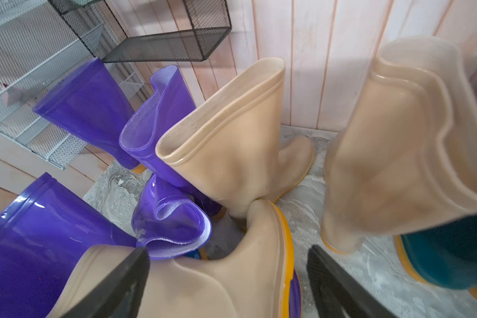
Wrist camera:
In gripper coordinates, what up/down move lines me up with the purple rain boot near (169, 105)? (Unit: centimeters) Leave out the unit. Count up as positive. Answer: 3.3
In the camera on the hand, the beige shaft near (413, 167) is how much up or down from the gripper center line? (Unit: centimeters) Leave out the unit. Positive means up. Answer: 1.7
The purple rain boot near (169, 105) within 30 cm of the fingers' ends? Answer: yes
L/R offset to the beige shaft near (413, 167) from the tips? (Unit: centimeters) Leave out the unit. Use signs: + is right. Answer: 13.8
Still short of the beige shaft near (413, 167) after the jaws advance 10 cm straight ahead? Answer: no
